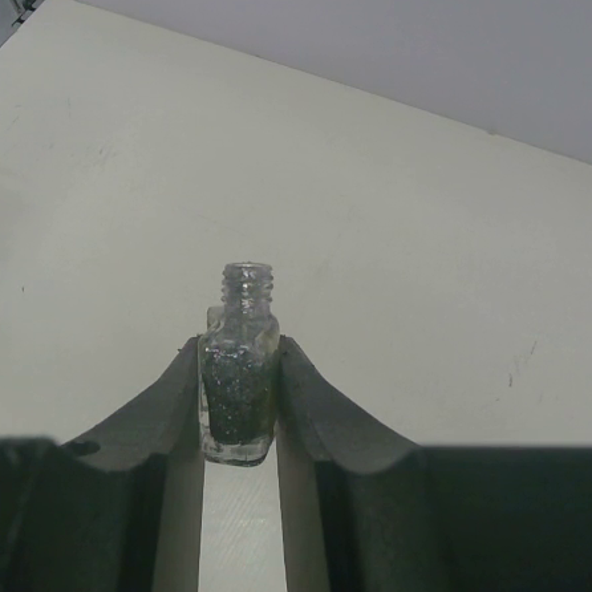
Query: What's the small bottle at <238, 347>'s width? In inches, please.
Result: 0.7 inches.
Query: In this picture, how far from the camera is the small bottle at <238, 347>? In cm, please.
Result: 11.5 centimeters.
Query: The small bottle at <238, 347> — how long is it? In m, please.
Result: 0.046 meters.
